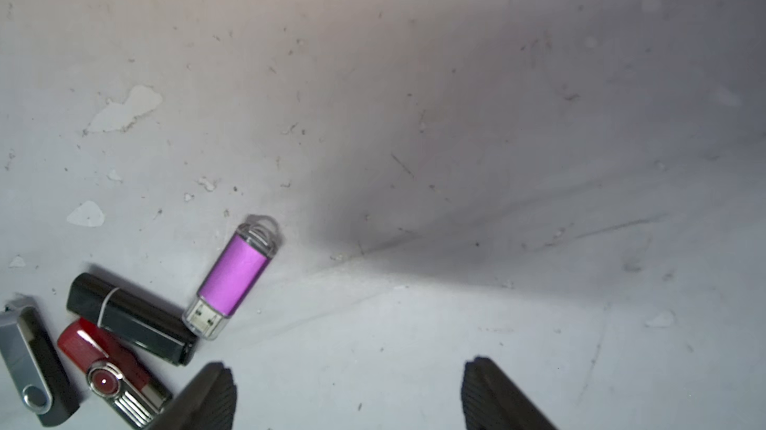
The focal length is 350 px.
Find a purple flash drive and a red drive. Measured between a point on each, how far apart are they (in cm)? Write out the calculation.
Purple flash drive: at (251, 249), depth ≈ 13.9 cm
Red drive: at (117, 378), depth ≈ 15.8 cm
Offset in the image plane ≈ 8.6 cm
Depth offset = 15.8 - 13.9 = 1.9 cm
Total distance = √(offset in the image plane² + depth offset²) = √(8.6² + 1.9²) = 8.8 cm
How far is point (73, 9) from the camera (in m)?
0.13
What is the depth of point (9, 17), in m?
0.14
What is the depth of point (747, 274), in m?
0.12
